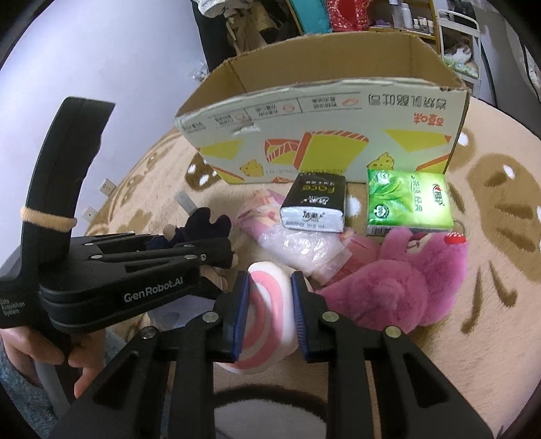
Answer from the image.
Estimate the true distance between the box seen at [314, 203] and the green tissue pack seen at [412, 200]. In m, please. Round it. I'd say 0.08 m.
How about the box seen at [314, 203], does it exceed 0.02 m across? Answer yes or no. yes
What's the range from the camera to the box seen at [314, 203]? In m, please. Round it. Roughly 0.14 m.
